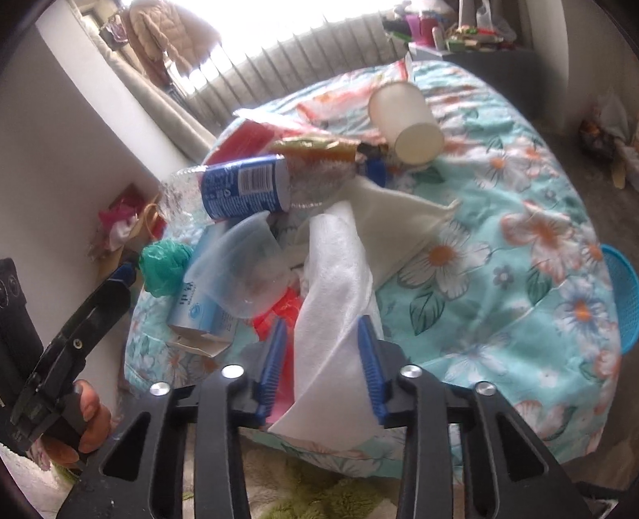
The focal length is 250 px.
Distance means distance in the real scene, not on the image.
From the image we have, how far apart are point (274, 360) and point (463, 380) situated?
12.2cm

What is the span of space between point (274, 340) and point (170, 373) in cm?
20.9

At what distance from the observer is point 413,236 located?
179 mm

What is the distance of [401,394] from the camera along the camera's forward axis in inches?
2.64

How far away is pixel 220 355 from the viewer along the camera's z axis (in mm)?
199

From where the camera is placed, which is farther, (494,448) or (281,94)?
(281,94)

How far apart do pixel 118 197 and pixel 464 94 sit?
5.203 feet

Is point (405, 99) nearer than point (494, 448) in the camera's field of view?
No

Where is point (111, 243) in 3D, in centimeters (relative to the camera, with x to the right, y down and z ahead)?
(-115.7, -9.9, 104.6)

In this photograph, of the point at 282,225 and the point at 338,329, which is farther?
the point at 282,225

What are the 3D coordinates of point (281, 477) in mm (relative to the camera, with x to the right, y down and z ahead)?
(-38, 208, 173)

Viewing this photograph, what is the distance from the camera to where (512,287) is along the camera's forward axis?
0.442ft

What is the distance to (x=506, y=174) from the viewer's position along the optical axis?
171 millimetres

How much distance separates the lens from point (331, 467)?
144 mm

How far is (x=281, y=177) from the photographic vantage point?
21.4 centimetres

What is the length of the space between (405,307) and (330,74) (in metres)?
2.378

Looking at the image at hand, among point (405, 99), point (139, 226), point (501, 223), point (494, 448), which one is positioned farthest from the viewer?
point (139, 226)

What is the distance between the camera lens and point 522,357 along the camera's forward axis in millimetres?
111

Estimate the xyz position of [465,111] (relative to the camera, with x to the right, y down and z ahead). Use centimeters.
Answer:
(17.6, -18.2, 23.1)

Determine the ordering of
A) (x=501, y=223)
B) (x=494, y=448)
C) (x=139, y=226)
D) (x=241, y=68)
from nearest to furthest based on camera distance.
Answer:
(x=494, y=448) < (x=501, y=223) < (x=139, y=226) < (x=241, y=68)

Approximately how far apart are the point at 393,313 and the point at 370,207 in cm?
8.2

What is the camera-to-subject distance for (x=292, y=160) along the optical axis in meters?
0.216

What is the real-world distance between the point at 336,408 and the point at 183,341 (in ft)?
0.623
